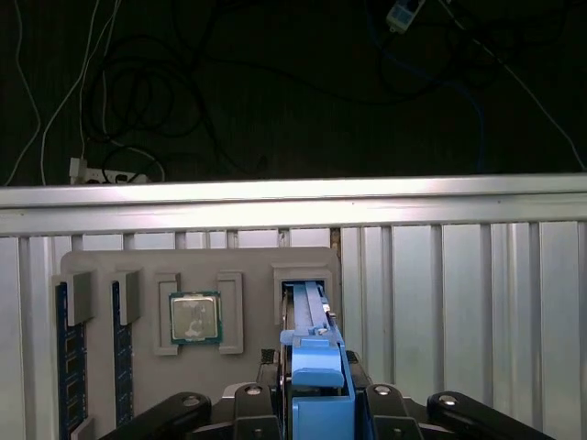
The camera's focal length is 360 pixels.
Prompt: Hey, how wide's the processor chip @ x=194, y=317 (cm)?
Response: 3.6 centimeters

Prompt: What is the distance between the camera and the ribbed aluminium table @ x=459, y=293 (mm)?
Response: 286 millimeters

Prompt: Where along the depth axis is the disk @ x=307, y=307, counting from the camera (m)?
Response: 0.186 meters

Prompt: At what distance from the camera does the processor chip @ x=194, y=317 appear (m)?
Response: 0.260 meters

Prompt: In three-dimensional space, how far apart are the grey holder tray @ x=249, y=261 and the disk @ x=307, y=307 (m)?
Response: 0.099 meters

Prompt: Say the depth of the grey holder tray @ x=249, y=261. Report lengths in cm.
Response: 27.5 centimeters

